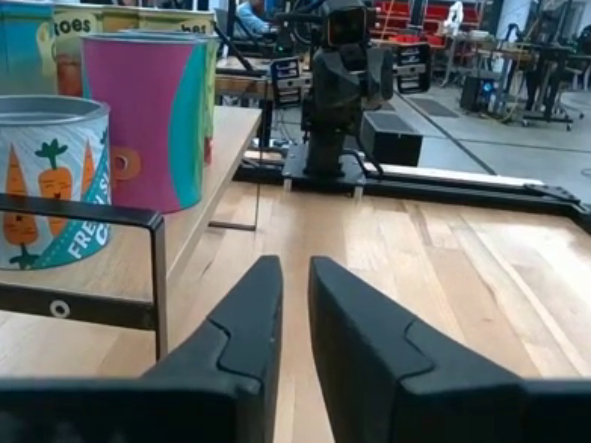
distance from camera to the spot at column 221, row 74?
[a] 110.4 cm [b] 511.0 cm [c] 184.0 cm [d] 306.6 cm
c
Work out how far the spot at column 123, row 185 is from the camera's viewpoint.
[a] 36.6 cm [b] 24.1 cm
b
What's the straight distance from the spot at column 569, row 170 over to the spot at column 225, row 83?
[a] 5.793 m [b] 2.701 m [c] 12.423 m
b
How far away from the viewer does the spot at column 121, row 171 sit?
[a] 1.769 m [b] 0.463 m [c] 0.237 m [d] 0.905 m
c
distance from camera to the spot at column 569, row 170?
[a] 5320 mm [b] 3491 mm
b
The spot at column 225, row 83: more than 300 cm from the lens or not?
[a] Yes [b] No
b
